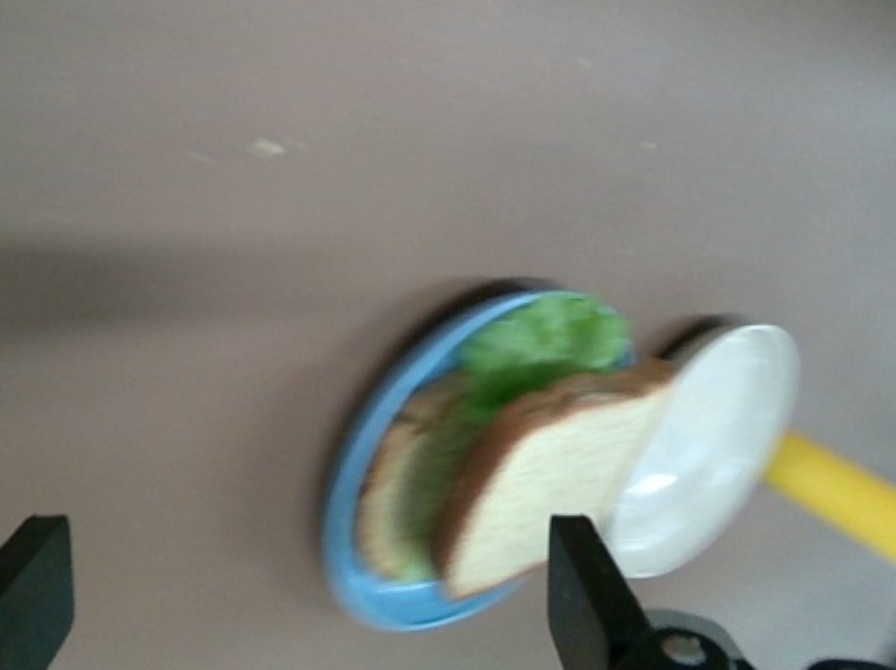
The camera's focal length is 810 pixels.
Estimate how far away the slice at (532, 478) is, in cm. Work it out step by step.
Actual size ≈ 15.1 cm
Edge pixels: (432, 546), (668, 388)
Size in the image = √((668 - 432)² + (546 - 388)²) = 284 px
Depth = focal length · actual size / size in the image = 810 · 15.1 / 284 = 43.1 cm
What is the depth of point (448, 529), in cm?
39.1
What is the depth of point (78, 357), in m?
0.282
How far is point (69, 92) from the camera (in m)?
0.246
